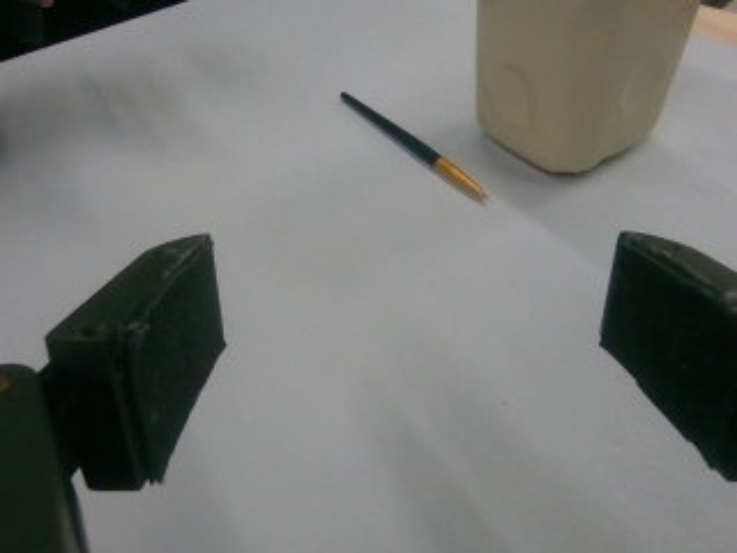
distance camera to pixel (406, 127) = 318mm
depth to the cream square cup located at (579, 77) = 221mm
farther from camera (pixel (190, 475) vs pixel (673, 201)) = Pixel (673, 201)
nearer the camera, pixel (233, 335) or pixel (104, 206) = Pixel (233, 335)
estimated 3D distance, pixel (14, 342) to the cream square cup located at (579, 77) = 290mm
